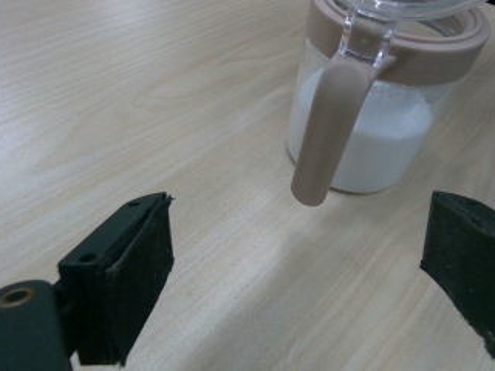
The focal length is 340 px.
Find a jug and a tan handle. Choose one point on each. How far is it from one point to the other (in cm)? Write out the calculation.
Jug: pixel (392, 50), depth ≈ 12.6 cm
Tan handle: pixel (348, 78), depth ≈ 11.7 cm
Gap across the image ≈ 2.3 cm
Depth gap = 12.6 − 11.7 = 0.9 cm
Straight-line distance = √(gap across the image² + depth gap²) = √(2.3² + 0.9²) = 2.5 cm
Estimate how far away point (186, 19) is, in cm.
31.6
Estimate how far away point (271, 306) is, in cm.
15.0
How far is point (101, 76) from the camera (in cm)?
24.5
